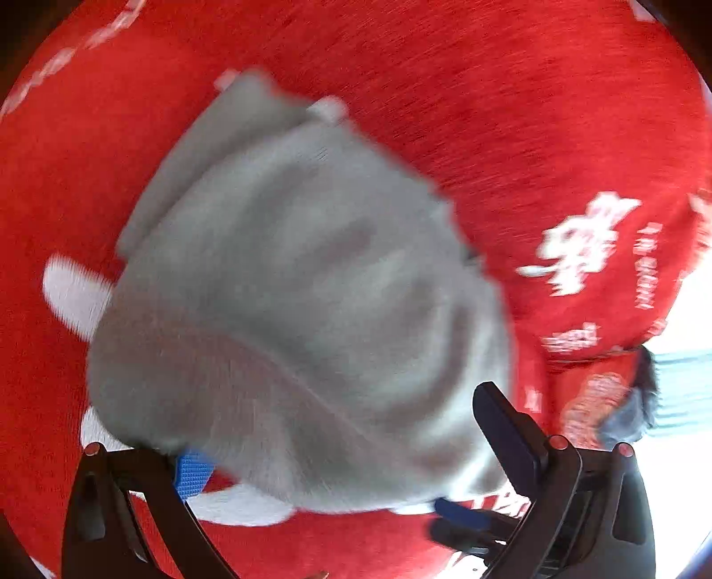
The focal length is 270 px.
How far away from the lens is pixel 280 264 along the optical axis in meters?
0.147

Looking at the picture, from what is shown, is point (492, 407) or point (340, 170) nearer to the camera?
point (492, 407)

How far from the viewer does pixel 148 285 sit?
0.101m

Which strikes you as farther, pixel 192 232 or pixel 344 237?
pixel 344 237

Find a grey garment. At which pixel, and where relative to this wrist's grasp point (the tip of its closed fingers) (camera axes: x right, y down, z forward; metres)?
(285, 285), offset (-0.038, -0.042, 0.015)

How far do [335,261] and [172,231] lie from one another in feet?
0.313

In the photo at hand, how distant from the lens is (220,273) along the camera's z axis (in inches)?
5.00

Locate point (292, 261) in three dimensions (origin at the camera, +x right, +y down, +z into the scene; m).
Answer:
(-0.036, -0.021, 0.151)

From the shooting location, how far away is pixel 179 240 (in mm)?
113

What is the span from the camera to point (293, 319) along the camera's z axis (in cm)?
14.4

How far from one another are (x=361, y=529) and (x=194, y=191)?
255 mm

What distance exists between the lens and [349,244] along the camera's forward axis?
17.4 cm

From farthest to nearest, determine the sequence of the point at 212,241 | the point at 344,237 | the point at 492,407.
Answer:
the point at 344,237
the point at 212,241
the point at 492,407

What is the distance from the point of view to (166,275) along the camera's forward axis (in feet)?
0.355

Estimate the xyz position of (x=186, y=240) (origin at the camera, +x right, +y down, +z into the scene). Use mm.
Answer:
(-84, -29, 116)

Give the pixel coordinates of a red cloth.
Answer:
(490, 88)

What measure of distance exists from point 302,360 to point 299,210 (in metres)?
0.088

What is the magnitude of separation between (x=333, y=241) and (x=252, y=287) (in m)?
0.059

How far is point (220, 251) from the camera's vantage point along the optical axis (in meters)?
0.128
